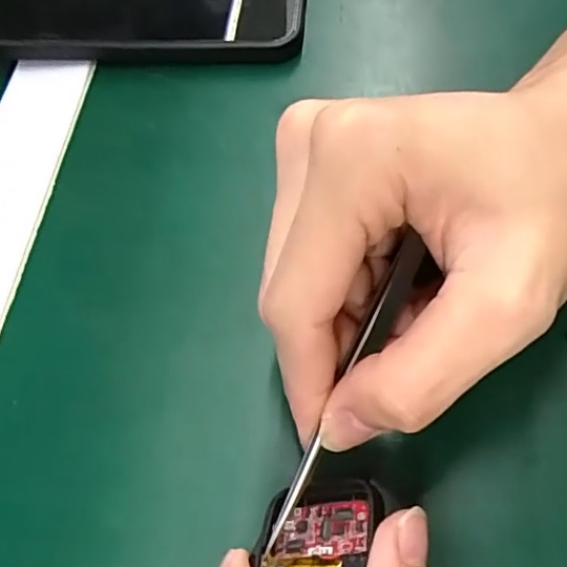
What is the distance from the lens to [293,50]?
281 millimetres

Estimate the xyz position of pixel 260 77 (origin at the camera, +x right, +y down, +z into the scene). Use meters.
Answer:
(-0.010, -0.097, 0.285)

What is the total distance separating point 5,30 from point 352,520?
0.883 ft

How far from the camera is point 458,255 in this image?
6.15 inches

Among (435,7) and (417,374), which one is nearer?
(417,374)

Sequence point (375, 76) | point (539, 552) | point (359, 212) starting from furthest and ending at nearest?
point (375, 76), point (539, 552), point (359, 212)

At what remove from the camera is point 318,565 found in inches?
6.50

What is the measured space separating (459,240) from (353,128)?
0.136 feet

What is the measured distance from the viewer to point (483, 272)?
150 mm

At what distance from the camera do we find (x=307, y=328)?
0.155 meters

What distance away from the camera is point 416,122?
147 millimetres

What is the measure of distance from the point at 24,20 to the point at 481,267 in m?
0.257

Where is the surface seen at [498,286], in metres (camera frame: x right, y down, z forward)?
(0.054, 0.001, 0.148)

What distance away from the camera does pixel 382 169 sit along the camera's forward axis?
0.145 m

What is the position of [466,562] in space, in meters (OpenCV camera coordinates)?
(0.054, 0.082, 0.174)

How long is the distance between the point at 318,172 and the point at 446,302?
0.154 feet

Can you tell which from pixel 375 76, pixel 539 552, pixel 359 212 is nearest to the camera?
pixel 359 212

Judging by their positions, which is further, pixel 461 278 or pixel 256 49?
pixel 256 49

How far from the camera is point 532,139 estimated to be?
6.22 inches

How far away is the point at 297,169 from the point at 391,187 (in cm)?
3.3

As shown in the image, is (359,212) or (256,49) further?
(256,49)

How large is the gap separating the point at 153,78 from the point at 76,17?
0.050 m

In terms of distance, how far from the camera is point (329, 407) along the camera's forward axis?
168 millimetres
